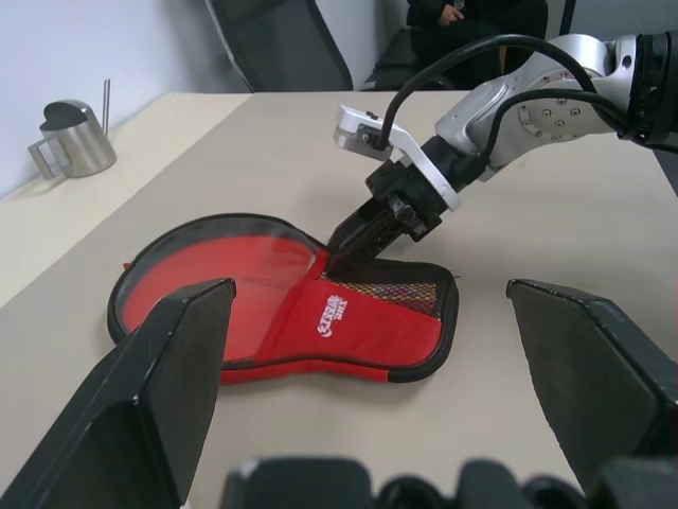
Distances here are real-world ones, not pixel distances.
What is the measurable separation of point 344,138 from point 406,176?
0.053 m

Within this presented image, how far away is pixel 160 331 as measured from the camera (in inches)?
2.71

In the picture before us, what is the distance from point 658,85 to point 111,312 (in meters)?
0.410

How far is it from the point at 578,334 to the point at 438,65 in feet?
0.725

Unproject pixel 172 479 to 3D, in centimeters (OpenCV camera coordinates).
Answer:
(-2.6, 3.5, 6.7)

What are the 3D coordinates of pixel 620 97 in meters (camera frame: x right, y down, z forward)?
(0.174, -0.101, 0.253)

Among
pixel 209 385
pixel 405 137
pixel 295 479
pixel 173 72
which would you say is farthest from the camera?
pixel 173 72

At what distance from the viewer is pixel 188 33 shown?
85.6 centimetres

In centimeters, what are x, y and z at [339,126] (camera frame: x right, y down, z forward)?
(0.2, -9.3, 29.1)

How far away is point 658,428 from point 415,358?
0.209 m

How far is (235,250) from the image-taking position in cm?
38.7

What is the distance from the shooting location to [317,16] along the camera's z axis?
3.544 feet

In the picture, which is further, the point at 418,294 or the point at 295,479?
the point at 418,294

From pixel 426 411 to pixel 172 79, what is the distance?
32.78 inches

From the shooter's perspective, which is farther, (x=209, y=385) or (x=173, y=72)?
(x=173, y=72)

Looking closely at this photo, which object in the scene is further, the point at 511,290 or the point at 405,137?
the point at 405,137

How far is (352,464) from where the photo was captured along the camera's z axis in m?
0.049

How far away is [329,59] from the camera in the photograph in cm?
110.2

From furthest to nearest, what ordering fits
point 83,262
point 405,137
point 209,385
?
1. point 83,262
2. point 405,137
3. point 209,385

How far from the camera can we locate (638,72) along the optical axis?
0.805 feet

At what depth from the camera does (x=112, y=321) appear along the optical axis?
33.2 centimetres

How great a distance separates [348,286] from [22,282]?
33.4 centimetres

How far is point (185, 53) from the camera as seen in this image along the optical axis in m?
0.857
